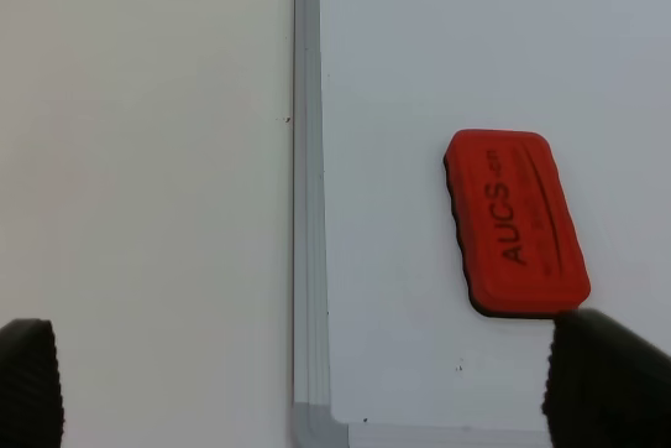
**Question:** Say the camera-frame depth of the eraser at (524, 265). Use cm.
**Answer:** Estimated at 40 cm.

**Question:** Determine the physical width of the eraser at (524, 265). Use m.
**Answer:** About 0.06 m across.

